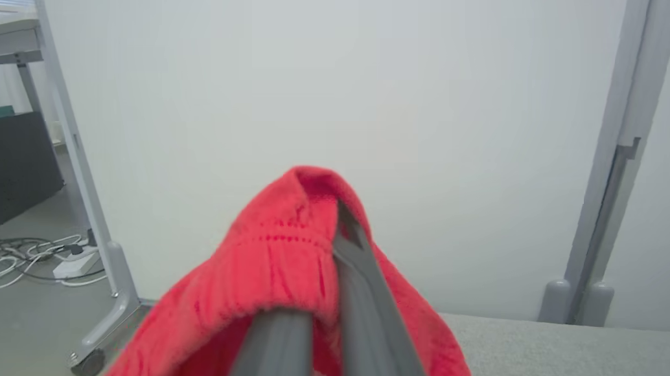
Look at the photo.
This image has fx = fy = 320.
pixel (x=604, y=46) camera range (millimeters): 422
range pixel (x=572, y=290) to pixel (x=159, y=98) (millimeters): 866
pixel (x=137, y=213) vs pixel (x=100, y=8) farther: pixel (x=137, y=213)
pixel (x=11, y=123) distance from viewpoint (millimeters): 1248
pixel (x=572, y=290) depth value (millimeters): 569
